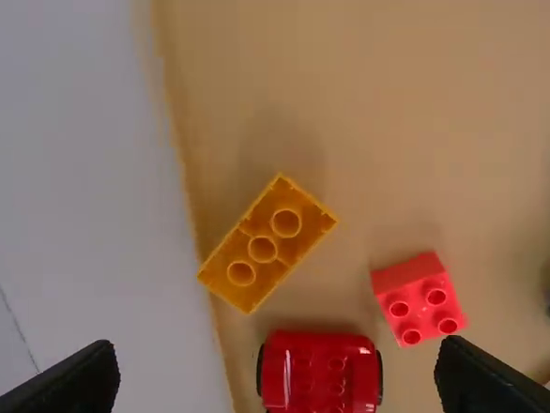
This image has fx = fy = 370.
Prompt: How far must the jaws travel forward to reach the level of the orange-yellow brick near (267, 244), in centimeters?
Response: 7.4 cm

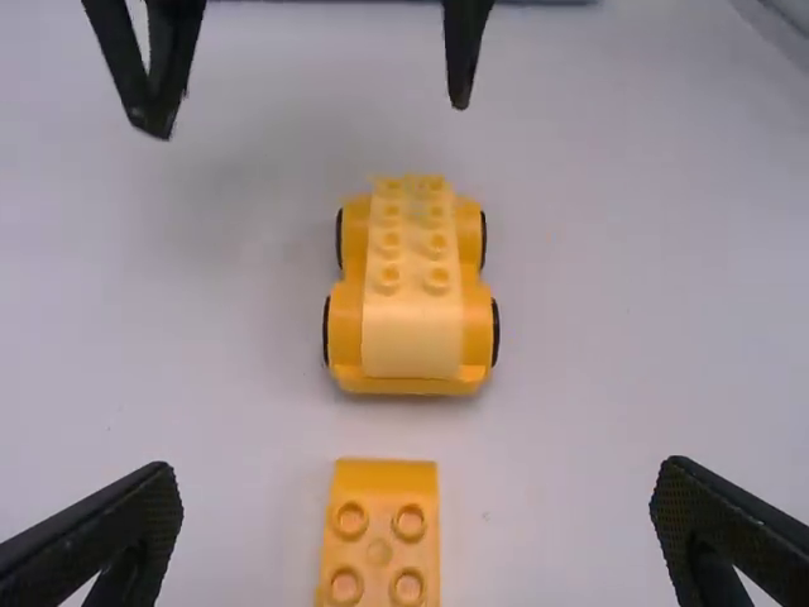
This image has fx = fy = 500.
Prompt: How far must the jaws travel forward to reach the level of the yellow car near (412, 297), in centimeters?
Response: 7.3 cm

